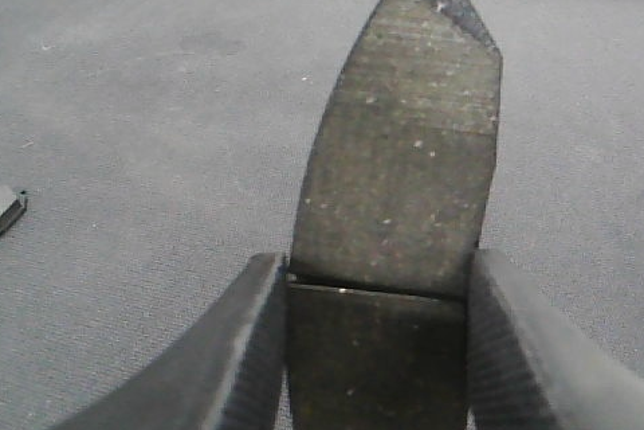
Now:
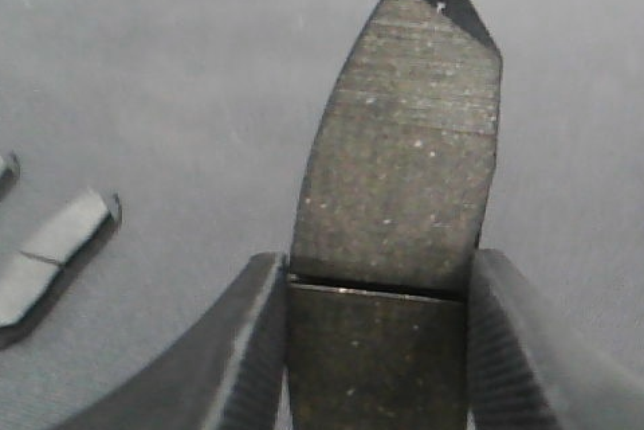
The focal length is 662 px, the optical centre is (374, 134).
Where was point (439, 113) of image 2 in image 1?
moved
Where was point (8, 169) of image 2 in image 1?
[17, 203]
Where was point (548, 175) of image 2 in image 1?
[531, 231]
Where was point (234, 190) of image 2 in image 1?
[232, 232]
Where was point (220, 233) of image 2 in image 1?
[217, 272]
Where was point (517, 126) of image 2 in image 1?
[504, 185]
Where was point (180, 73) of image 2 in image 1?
[187, 120]
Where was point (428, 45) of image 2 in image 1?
moved
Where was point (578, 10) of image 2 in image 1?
[565, 80]
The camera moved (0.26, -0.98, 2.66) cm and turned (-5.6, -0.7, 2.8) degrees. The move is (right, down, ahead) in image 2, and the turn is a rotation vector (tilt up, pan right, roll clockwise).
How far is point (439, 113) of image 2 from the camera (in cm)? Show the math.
Same point in image 1: it moved, so can't triangulate
Estimated depth ~ 12.4 cm
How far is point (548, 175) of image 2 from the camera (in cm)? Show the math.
Same point in image 1: (531, 231)
Lens distortion: small
With the camera's turn undone = (531, 231) rotated by (5.6, 0.7, -2.8) degrees = (541, 158)
Shift in y = 158 - 175 = -17 px
Pixels from centre = 158 - 134 = 24 px
Depth = (focal length * move down - pixels from centre * move ahead) / shift = (662 * (-0.98) - 24 * 2.66) / (-17) = (-648.76 - 63.84) / (-17) = -712.6 / (-17) = 41.9 cm
